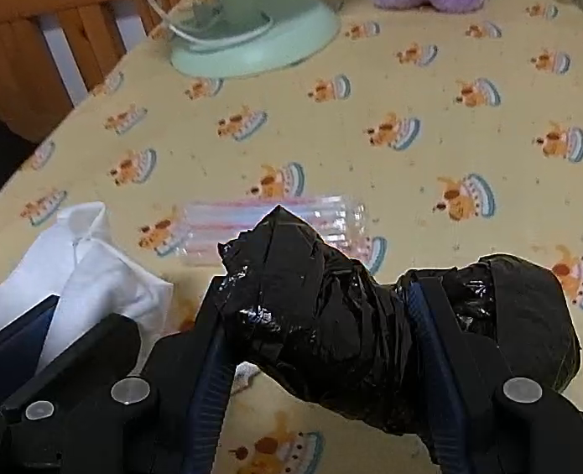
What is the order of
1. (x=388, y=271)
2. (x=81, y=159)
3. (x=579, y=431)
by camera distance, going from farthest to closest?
1. (x=81, y=159)
2. (x=388, y=271)
3. (x=579, y=431)

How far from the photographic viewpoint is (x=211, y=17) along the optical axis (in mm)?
487

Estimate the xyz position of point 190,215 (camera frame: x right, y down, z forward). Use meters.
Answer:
(-0.064, -0.013, 0.325)

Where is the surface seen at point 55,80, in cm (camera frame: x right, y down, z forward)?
(-42.1, -26.1, 81.7)

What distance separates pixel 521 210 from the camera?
27.3 centimetres

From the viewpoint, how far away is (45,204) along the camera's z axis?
36.3cm

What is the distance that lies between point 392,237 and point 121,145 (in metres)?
0.239

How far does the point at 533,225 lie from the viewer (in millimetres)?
264

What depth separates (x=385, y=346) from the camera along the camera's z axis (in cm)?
10.8

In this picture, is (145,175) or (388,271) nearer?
(388,271)

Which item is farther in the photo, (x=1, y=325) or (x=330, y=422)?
(x=330, y=422)

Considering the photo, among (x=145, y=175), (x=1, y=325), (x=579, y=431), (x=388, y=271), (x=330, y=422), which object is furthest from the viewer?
(x=145, y=175)

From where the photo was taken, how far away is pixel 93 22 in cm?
69.7

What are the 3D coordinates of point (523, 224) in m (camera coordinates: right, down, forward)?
(0.127, -0.004, 0.266)

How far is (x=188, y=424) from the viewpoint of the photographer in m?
0.080

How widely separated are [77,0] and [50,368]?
0.723 meters

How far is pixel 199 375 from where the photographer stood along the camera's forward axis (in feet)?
0.297

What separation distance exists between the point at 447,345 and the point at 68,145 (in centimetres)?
40.6

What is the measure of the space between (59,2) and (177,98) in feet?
1.383

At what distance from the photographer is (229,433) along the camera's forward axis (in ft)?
0.716

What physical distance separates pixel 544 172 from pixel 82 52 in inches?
28.18

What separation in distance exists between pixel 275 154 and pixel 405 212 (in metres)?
0.107

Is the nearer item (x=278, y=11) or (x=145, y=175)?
(x=145, y=175)
